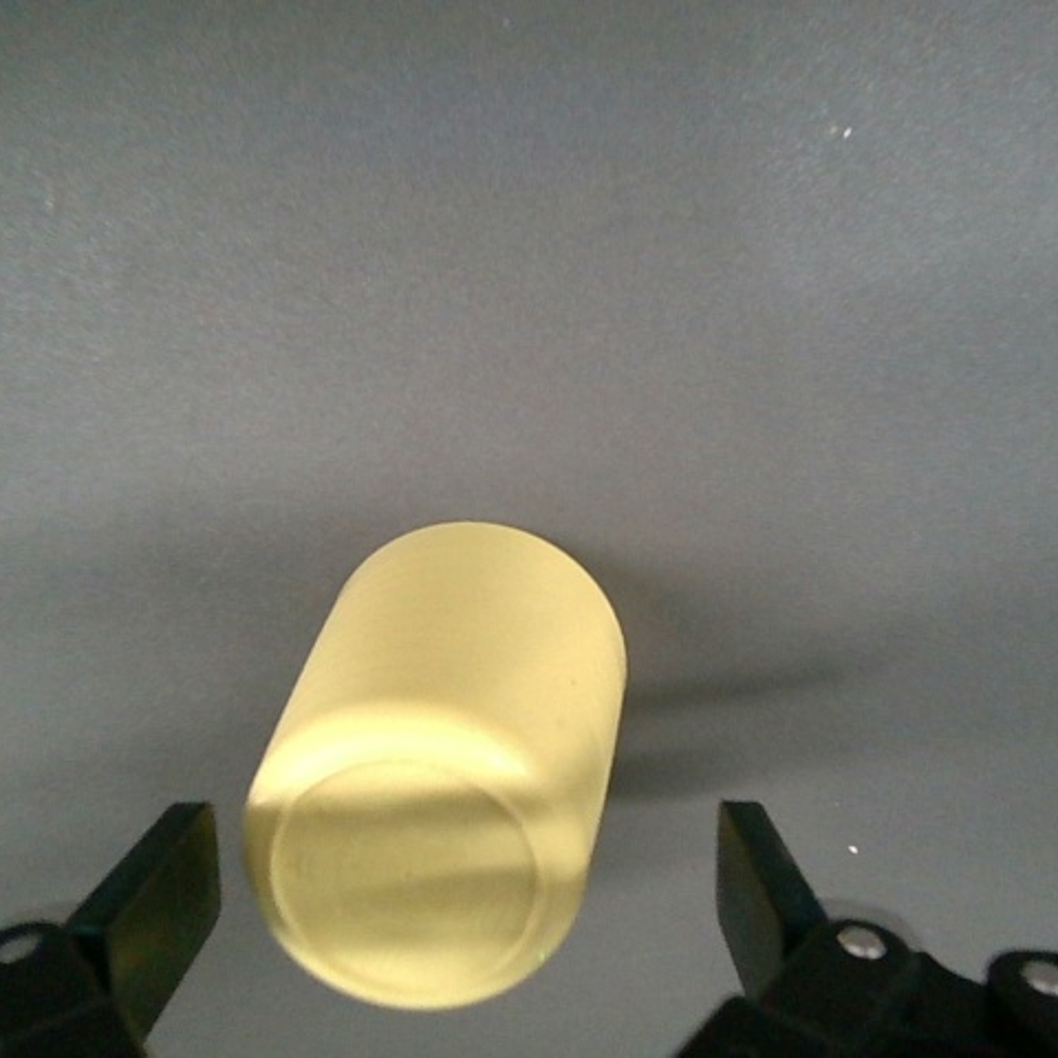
- What would the yellow cup measure tip to tip? (in cm) Roughly is fine. Leave out the unit.
= 10
- I'm about to grab the yellow cup. How wide is it? (in cm) Roughly is fine. Leave out the unit.
= 5
- How far is the yellow cup from me, looking through this camera? (in cm) Roughly is fine. Leave out the unit.
= 13
